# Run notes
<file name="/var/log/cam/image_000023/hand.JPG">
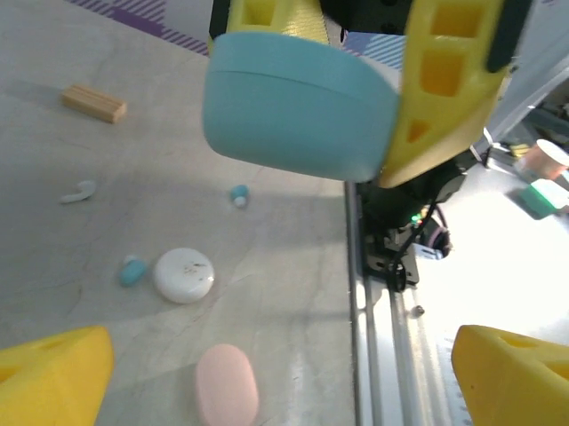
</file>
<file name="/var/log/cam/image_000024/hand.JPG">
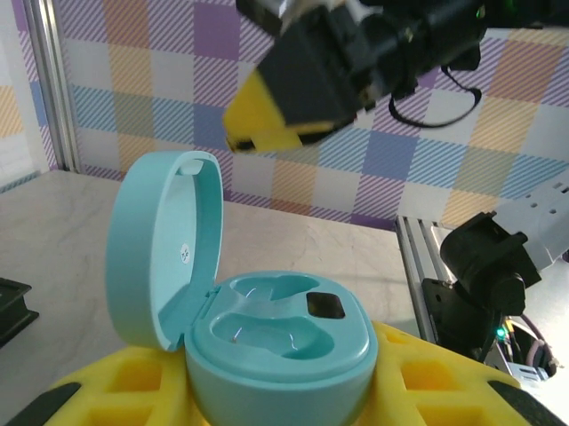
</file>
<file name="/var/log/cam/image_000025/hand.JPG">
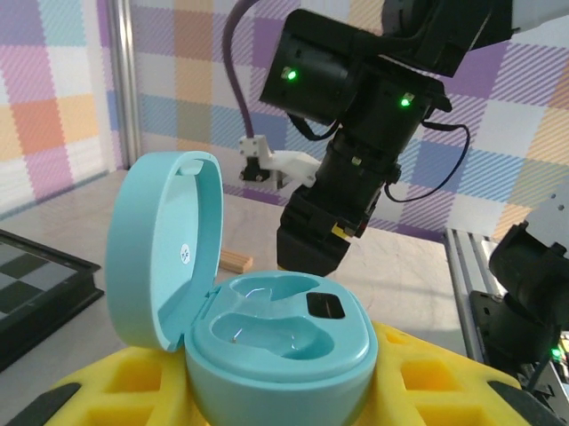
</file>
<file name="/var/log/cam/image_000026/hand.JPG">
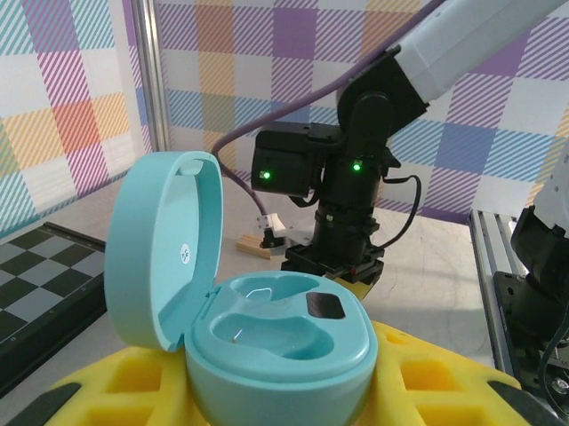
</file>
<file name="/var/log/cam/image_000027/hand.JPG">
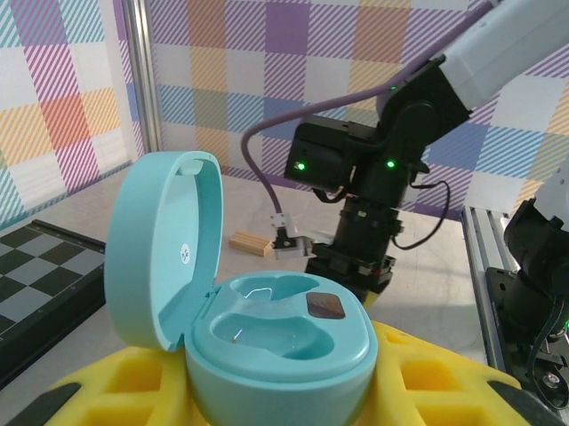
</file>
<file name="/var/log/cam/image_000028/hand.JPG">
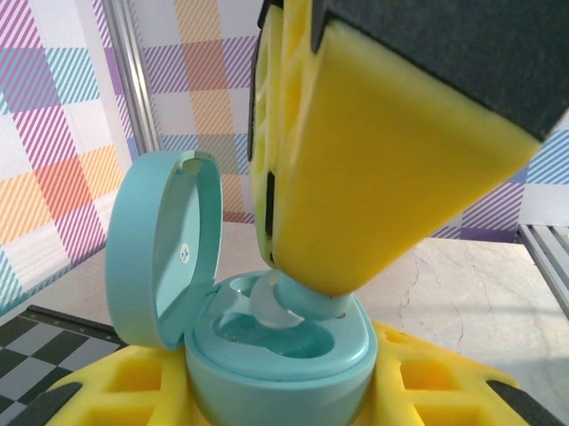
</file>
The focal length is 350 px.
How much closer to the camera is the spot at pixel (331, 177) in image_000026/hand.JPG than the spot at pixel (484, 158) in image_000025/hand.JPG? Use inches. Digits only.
11.6
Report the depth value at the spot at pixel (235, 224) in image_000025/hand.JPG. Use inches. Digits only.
24.6
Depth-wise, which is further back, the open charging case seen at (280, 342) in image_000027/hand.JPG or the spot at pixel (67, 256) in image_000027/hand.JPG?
spot at pixel (67, 256) in image_000027/hand.JPG
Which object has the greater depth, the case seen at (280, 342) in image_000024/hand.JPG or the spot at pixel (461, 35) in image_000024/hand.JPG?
spot at pixel (461, 35) in image_000024/hand.JPG
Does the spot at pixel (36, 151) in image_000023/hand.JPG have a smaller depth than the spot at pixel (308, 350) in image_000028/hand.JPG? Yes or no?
no
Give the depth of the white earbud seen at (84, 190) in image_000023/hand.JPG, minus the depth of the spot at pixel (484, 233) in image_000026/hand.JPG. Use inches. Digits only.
-11.5
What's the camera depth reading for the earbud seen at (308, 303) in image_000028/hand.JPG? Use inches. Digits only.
2.7
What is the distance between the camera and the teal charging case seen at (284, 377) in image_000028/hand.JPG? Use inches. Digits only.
2.2
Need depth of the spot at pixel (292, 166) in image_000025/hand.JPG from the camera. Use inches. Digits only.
12.3
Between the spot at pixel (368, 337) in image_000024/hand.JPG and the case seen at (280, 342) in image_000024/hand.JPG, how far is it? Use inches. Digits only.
0.7
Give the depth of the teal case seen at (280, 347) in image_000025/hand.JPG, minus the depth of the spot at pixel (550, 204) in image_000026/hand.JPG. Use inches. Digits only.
-10.8
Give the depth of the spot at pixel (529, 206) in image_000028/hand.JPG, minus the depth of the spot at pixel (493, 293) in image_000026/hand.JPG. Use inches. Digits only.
4.4
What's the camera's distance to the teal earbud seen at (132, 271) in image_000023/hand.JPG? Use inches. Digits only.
11.1
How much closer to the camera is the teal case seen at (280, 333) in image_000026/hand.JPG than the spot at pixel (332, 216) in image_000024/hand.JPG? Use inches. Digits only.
26.4
